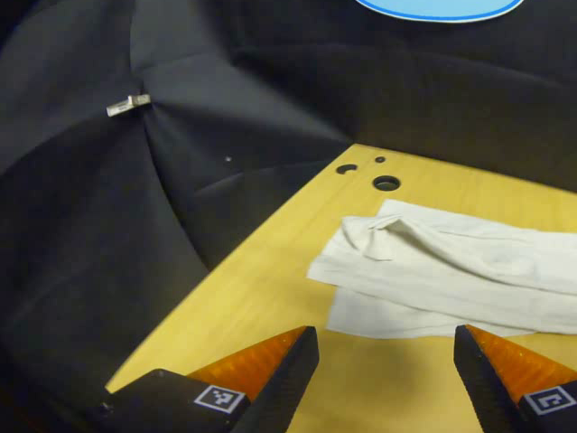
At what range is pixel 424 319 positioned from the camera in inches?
11.37

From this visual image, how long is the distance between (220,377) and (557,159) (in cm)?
59.9

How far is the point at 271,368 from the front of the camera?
4.29 inches

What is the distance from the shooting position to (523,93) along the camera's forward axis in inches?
11.75

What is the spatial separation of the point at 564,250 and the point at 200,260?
2.756ft

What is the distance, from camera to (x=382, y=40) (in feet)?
1.24

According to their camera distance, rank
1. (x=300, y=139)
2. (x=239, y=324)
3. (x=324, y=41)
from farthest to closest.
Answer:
(x=300, y=139) > (x=324, y=41) > (x=239, y=324)

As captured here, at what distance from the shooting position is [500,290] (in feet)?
0.93

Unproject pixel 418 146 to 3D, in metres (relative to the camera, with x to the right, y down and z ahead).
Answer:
(0.268, -0.169, 0.548)

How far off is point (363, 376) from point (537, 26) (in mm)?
556

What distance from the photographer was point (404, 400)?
0.22 meters

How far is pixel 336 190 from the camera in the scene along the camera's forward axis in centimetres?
53.7

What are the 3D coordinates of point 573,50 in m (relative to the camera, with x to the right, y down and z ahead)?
(0.361, -0.271, 0.182)

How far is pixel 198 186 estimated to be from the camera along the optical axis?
722mm

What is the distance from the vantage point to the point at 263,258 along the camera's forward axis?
428 millimetres

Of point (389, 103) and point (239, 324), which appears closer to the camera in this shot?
point (239, 324)

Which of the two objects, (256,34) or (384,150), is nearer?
(256,34)

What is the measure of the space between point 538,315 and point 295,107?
641mm

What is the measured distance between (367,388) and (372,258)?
7.90 inches

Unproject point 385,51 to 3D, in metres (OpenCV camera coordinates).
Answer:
(0.139, -0.316, 0.395)

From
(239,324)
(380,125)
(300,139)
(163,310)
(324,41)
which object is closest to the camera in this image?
(239,324)

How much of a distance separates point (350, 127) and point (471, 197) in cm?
31.8

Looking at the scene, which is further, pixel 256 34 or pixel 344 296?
pixel 256 34
